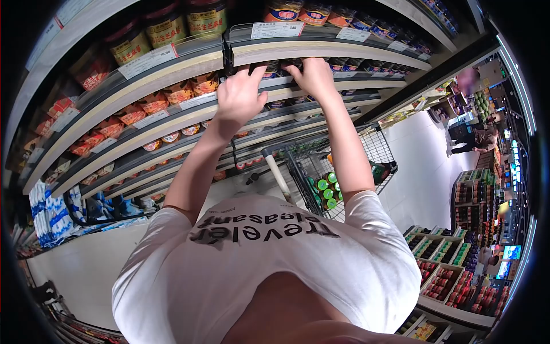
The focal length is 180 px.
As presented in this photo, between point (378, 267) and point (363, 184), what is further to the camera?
point (363, 184)

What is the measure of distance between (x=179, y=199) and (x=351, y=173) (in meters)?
0.368

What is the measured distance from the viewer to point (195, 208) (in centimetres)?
36.3

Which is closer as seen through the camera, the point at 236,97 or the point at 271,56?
the point at 271,56

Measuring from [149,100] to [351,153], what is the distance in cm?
44.7

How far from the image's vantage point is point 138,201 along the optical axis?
3.126ft

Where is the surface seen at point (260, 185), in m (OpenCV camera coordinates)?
(-0.089, 0.087, 1.440)

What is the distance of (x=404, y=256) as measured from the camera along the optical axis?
185 mm

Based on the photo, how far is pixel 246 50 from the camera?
22.9cm

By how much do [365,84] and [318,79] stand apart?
0.333 metres

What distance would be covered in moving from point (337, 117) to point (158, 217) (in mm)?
413

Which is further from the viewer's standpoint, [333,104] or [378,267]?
[333,104]

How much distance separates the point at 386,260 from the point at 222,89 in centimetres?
41.2

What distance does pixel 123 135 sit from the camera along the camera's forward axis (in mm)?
321

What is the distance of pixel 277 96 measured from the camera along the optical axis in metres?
0.421

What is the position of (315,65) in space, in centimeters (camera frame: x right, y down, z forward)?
(9.0, -22.4, 30.2)

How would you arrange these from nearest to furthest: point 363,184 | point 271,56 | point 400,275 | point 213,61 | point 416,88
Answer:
point 400,275 < point 213,61 < point 271,56 < point 363,184 < point 416,88

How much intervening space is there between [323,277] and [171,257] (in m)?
0.192

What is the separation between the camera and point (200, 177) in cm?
32.8

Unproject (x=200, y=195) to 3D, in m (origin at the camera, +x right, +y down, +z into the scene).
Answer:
(-0.154, 0.045, 0.358)

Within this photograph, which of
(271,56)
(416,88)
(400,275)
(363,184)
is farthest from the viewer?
(416,88)

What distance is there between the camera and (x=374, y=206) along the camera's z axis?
1.018ft

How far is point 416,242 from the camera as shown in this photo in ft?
4.429
